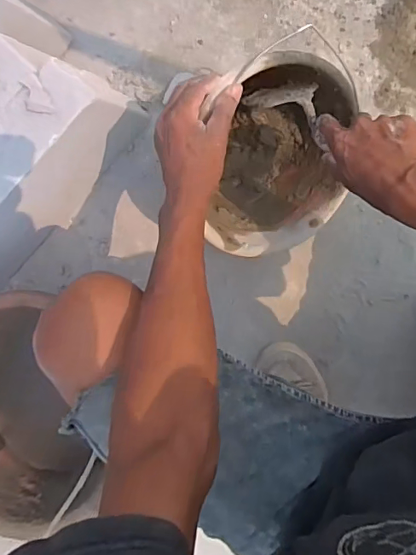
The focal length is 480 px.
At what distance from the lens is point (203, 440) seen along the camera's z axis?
359 mm

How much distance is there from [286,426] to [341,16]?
0.59 m

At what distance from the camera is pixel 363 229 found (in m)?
0.72

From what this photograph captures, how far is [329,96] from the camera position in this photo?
54.3 centimetres

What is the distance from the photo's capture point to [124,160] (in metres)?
0.79

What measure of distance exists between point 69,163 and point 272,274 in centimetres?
37.0

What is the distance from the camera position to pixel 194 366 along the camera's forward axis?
38.6 cm

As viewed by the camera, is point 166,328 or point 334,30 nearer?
point 166,328

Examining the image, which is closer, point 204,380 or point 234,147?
point 204,380

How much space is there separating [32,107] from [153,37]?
278 millimetres

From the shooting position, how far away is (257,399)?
485mm

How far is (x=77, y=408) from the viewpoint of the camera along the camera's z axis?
45.0 cm

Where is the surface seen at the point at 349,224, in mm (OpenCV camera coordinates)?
(222, -84, 719)

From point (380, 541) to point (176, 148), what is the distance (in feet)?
1.17

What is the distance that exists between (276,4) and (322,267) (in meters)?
0.42

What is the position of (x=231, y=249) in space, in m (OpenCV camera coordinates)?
(0.031, -0.037, 0.603)

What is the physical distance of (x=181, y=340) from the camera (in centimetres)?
39.4

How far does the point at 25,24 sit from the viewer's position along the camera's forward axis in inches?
25.28

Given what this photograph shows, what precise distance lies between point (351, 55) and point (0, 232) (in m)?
0.57

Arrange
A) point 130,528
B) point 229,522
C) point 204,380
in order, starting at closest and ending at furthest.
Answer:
point 130,528 < point 204,380 < point 229,522

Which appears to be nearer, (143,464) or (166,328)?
(143,464)

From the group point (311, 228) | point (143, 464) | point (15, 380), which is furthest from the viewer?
point (15, 380)

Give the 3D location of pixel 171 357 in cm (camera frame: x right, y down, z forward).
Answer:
(-2.6, 5.8, 38.6)
